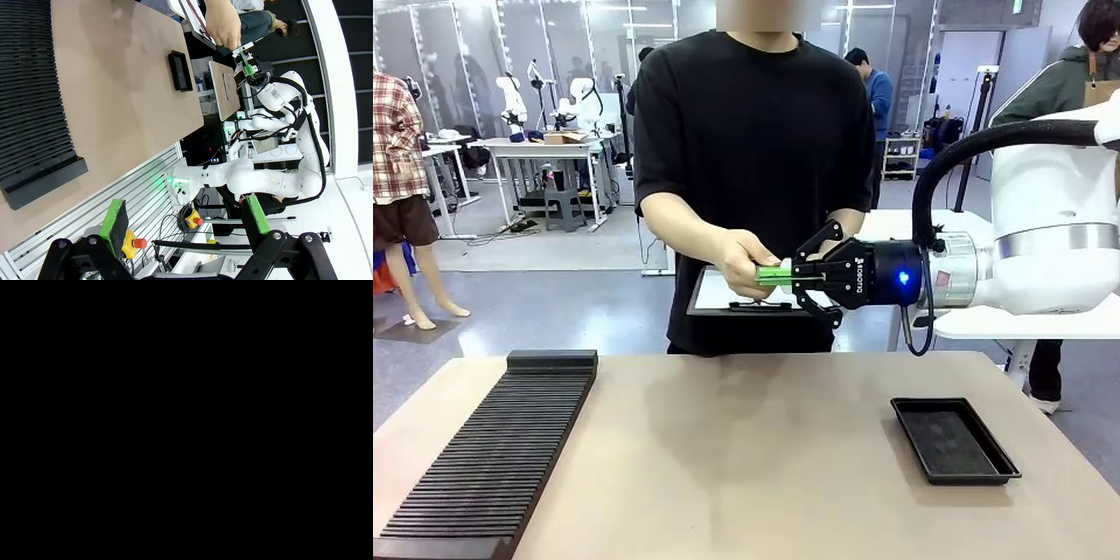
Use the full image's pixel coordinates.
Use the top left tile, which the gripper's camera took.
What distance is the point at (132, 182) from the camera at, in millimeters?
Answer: ~803 mm
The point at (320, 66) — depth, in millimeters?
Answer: ~3698 mm
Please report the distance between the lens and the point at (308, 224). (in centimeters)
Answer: ~303.8 cm
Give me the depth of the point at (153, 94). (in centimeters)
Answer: ~73.4 cm
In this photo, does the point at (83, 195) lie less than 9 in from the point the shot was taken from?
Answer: no
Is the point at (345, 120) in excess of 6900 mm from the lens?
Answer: no
